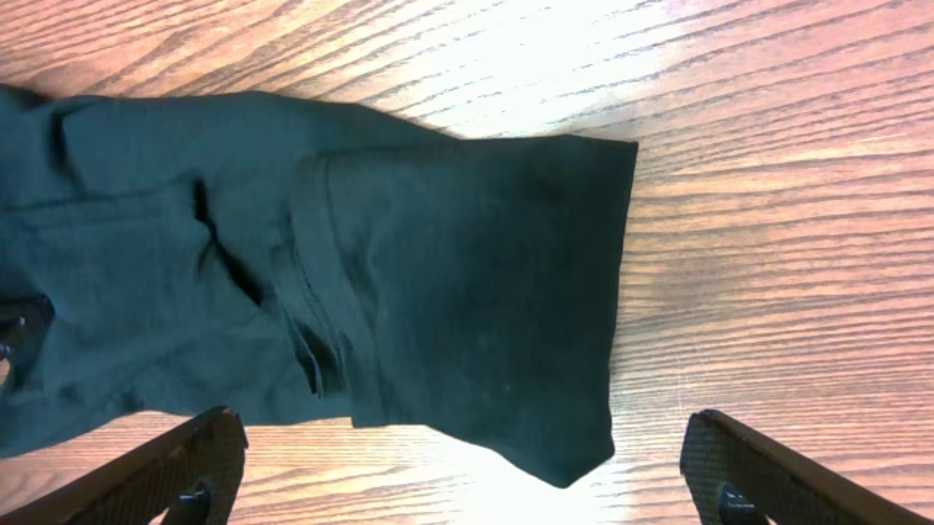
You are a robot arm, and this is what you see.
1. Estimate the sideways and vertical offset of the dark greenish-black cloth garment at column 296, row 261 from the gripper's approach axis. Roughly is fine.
0.08 m left, 0.03 m down
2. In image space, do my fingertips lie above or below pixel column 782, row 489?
above
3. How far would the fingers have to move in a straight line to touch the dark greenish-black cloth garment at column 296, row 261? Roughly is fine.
0.17 m
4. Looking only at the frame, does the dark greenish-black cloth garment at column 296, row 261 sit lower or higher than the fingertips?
higher
